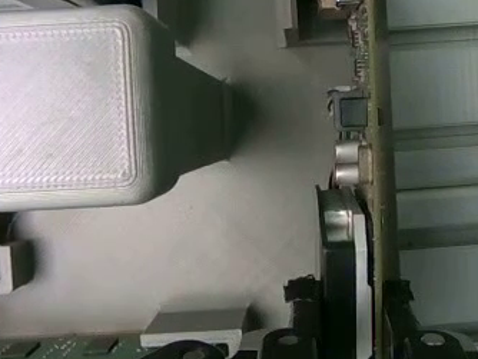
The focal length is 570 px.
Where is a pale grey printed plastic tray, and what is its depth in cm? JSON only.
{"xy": [223, 251], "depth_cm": 22.0}
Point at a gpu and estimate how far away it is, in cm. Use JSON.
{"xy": [358, 251], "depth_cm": 14.0}
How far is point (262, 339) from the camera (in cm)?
11.1
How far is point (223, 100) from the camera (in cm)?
20.3
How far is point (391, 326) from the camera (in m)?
0.125
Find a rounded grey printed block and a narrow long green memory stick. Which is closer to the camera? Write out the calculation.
Rounded grey printed block: at (57, 106), depth ~ 7.8 cm
Narrow long green memory stick: at (9, 353), depth ~ 20.0 cm
Depths: 7.8 < 20.0
Closer: rounded grey printed block
